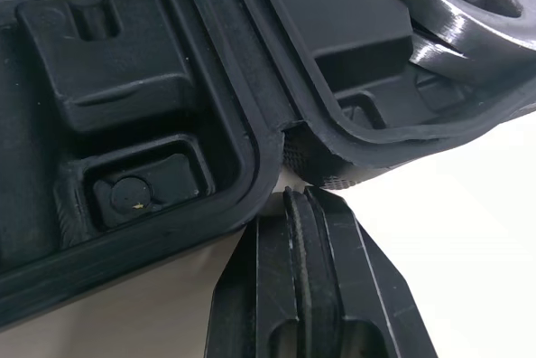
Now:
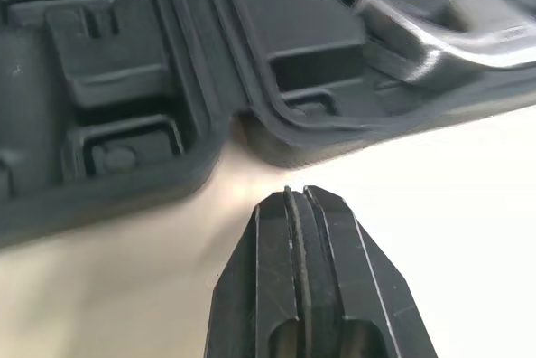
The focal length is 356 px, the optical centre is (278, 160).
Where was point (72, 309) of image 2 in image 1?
out of view
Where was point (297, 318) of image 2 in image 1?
on the gripper
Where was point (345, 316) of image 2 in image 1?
on the gripper
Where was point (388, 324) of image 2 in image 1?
on the gripper
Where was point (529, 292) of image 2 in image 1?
out of view
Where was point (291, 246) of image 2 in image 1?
on the gripper
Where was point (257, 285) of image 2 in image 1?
on the gripper
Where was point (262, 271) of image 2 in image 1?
on the gripper
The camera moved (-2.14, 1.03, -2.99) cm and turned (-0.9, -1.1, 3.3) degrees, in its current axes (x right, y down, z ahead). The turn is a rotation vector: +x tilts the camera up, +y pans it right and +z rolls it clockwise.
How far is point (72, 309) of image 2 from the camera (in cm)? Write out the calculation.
In image 1: out of view, so can't triangulate
Estimated depth ≈ 9.5 cm
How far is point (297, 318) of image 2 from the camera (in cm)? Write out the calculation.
In image 1: it moves with the camera, so can't triangulate
Estimated depth ≈ 5.7 cm
